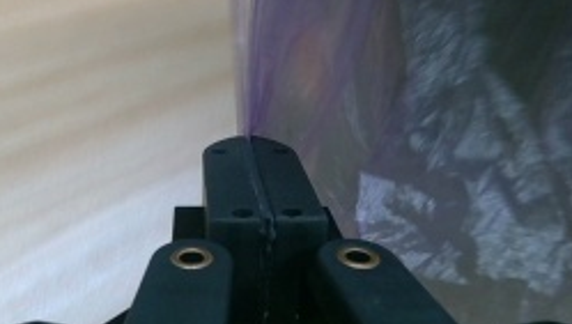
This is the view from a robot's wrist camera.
(1) How far does the spot at (150, 194) lie from the point of view of this shot? No need to be exact. Spell it out.
Solution: Two hundred eleven millimetres.
(2) Distance of the spot at (191, 157) from the lens? No need to be exact. Spell it out.
Solution: Two hundred thirty-one millimetres.
(3) Given the spot at (19, 235) and the spot at (35, 67), return the one farther from the camera.
Solution: The spot at (35, 67).
(4) Please report the distance between the lens and the spot at (159, 40). No need to be exact. Spell it out.
Solution: Two hundred seventy-five millimetres.
(5) Give the depth of the spot at (26, 10) relative to the camera. No need to be exact. Spell it out.
Solution: Two hundred fifty-seven millimetres.
